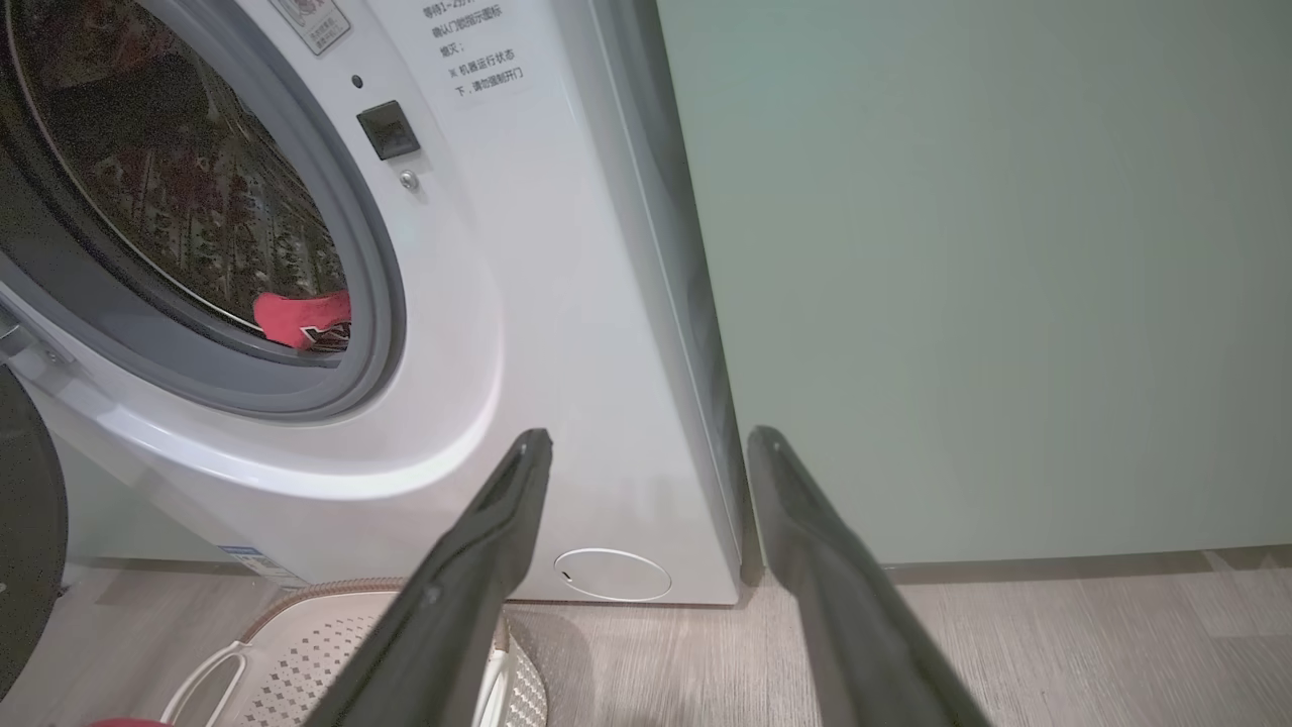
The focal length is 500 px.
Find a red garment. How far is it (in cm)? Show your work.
Location: (307, 324)
Endpoints: (302, 300), (302, 349)
Size in the image = 349 − 300 = 49 px
Physical size ≈ 4.4 cm
Depth = focal length × physical size / size in the image = 500 × 4.4 / 49 = 44.9 cm
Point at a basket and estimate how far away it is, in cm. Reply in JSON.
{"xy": [289, 654], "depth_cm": 50.8}
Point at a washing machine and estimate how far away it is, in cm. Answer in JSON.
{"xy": [401, 154], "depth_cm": 24.1}
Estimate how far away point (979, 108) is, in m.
0.197
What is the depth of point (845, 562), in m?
0.072
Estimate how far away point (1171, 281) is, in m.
0.235
